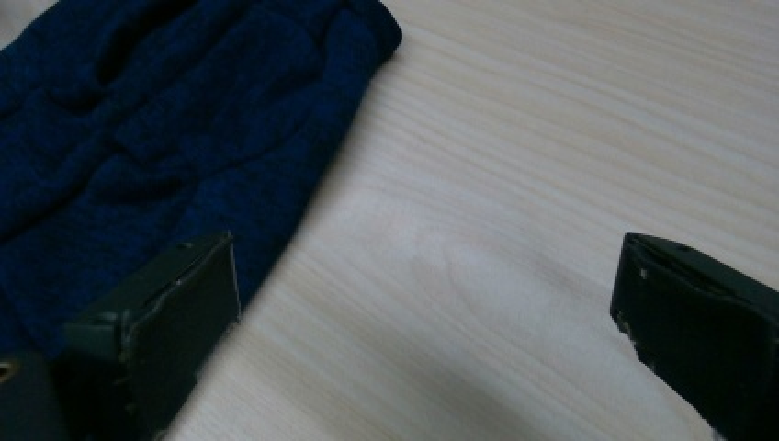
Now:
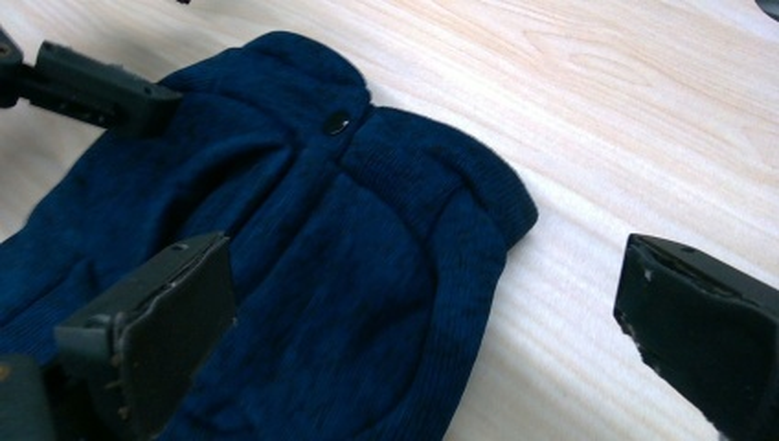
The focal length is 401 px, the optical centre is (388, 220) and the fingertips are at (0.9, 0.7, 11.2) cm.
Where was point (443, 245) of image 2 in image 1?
[331, 36]
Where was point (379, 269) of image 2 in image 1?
[283, 50]
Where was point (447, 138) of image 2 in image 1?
out of view
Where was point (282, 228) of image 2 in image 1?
[211, 26]
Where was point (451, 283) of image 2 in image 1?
[335, 56]
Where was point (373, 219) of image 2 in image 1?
[280, 26]
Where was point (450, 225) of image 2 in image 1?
[335, 25]
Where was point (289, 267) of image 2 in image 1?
[219, 55]
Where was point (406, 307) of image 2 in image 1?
[305, 76]
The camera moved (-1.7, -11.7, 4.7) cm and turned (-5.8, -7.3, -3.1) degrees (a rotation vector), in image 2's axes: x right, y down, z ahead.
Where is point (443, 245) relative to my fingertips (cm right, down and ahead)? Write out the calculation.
Match in image 1: (331, 36)
Lens distortion: small
With the camera's turn undone = (331, 36) rotated by (5.8, 7.3, 3.1) degrees = (392, -15)
Parallax in y = -15 - 245 = -260 px
Pixels from centre = -15 - 220 = -235 px
Depth = (focal length × move down - pixels from centre × move ahead) / parallax = (401 × (-11.7) - (-235) × 4.7) / (-260) = (-4691.7 - (-1104.5)) / (-260) = -3587.2 / (-260) = 13.8 cm
Right of the camera = (x - centre x) × depth / focal length = (443 - 388) × 13.8 / 401 = 1.9 cm
Down from the camera = (y - centre y) × depth / focal length = (245 - 220) × 13.8 / 401 = 0.9 cm
From the fingertips = (right, down, depth) - fingertips = (1.9, 0.9, 13.8) - (0.9, 0.7, 11.2) = (1.0, 0.2, 2.6) cm
If I closed now, would that point be between the fingertips? no
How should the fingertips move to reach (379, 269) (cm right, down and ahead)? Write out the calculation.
Match in image 1: (283, 50)
Lens distortion: small
With the camera's turn undone = (283, 50) rotated by (5.8, 7.3, 3.1) degrees = (343, 0)
Parallax in y = 0 - 269 = -269 px
Pixels from centre = 0 - 220 = -220 px
Depth = (focal length × move down - pixels from centre × move ahead) / parallax = (401 × (-11.7) - (-220) × 4.7) / (-269) = (-4691.7 - (-1034)) / (-269) = -3657.7 / (-269) = 13.6 cm
Right of the camera = (x - centre x) × depth / focal length = (379 - 388) × 13.6 / 401 = -0.3 cm
Down from the camera = (y - centre y) × depth / focal length = (269 - 220) × 13.6 / 401 = 1.7 cm
From the fingertips = (right, down, depth) - fingertips = (-0.3, 1.7, 13.6) - (0.9, 0.7, 11.2) = (-1.2, 1.0, 2.4) cm
If I closed now, would that point be between the fingertips? no
